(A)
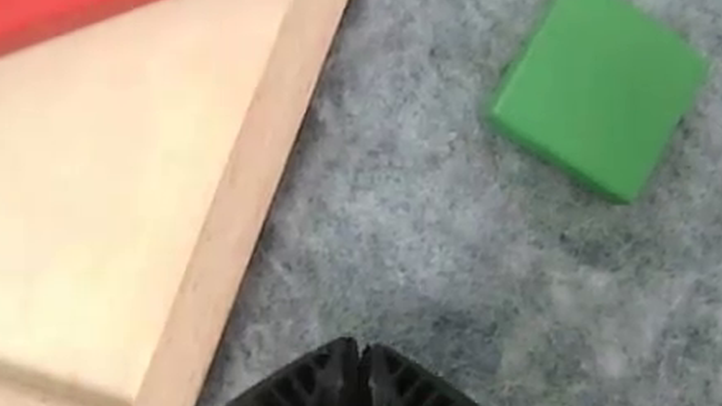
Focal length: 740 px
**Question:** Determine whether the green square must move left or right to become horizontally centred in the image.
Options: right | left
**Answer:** left

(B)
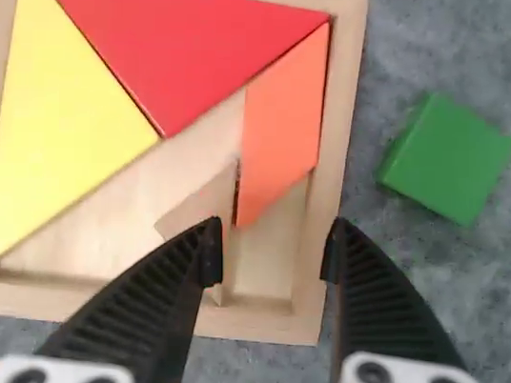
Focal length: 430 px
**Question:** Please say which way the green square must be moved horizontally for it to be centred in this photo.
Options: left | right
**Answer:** left

